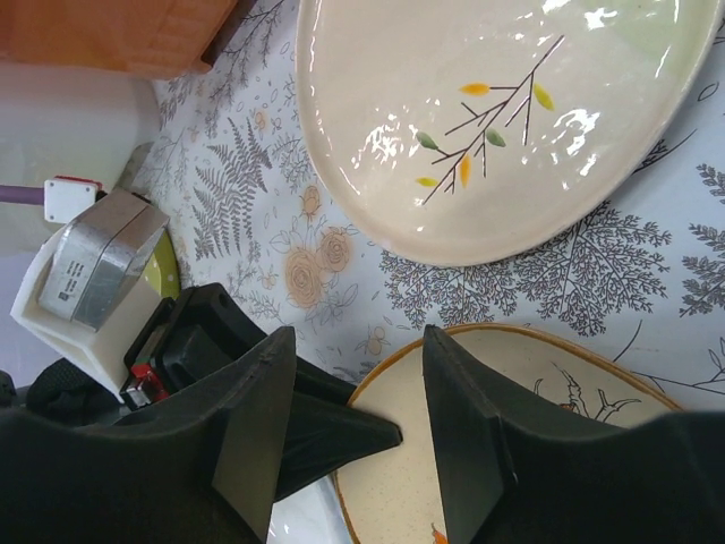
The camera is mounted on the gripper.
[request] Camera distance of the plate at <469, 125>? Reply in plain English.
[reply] The plate at <469, 125> sits about 206 mm away.
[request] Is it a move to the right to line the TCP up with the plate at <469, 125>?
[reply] Yes
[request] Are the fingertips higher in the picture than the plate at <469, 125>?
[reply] No.
